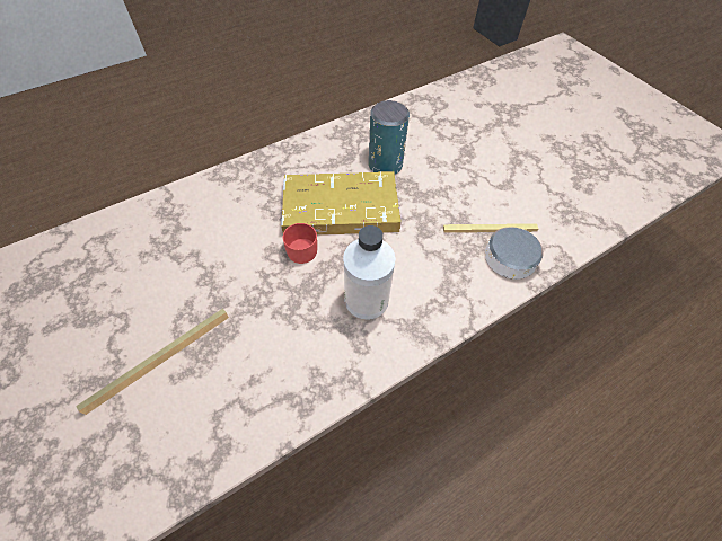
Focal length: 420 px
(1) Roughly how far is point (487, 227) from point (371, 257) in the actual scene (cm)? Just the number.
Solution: 29.0
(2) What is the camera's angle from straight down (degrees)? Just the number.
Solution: 33
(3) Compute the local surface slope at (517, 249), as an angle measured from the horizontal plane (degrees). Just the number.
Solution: 0
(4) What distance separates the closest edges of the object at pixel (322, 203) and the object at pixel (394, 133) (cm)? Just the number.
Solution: 1.3
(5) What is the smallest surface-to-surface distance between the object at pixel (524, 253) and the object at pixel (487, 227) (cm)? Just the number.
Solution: 1.3
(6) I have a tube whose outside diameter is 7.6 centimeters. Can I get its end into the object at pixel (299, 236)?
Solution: no
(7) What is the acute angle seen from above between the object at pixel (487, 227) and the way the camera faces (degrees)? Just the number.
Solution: 87
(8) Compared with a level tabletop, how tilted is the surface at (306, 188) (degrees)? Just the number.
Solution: 0
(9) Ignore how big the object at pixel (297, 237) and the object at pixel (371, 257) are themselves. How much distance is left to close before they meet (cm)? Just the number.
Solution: 7.8
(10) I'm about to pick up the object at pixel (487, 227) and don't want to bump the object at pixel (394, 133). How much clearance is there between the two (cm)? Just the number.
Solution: 14.5
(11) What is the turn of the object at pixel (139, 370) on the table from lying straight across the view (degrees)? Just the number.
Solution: 41
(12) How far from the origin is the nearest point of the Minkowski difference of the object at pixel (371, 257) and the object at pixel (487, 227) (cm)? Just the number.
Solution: 15.3
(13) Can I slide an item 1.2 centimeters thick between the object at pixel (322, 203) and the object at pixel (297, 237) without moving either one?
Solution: no
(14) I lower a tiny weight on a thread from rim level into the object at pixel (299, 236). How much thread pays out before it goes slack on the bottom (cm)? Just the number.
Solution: 3.8
